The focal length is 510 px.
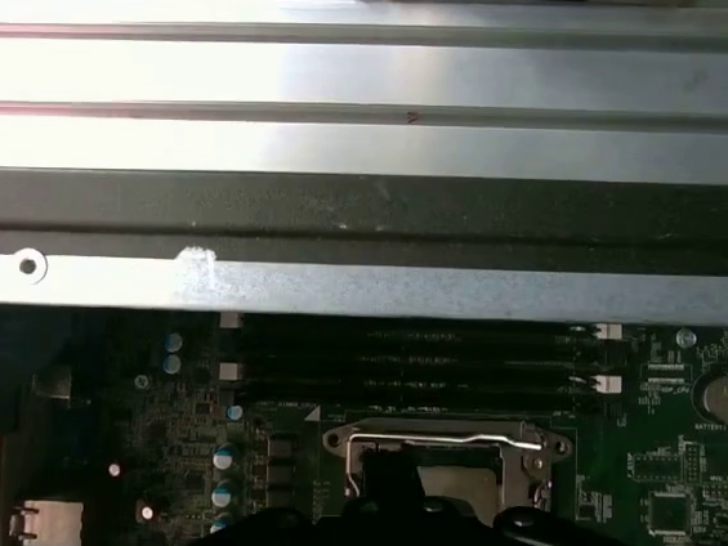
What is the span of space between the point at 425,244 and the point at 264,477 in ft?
0.576

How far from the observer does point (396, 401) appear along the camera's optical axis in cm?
21.2

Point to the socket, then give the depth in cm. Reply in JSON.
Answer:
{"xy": [443, 456], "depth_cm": 20.8}

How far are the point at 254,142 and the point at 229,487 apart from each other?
0.155 m

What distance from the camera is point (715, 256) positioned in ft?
0.220

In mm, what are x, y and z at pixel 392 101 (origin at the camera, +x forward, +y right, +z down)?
(247, 14, -83)

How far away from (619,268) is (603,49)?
0.224 metres

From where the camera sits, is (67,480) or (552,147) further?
(552,147)

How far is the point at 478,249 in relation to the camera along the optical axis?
0.067m

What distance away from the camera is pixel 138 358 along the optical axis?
0.214m

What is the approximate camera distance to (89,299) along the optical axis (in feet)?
0.223

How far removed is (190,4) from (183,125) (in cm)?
6.2

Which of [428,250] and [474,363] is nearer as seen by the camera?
[428,250]

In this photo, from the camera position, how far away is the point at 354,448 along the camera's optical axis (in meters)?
0.208

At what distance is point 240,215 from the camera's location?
0.067 meters

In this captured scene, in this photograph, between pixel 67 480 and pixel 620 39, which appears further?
pixel 620 39

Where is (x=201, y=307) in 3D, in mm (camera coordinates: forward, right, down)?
(68, -22, 5)

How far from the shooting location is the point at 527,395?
0.211m
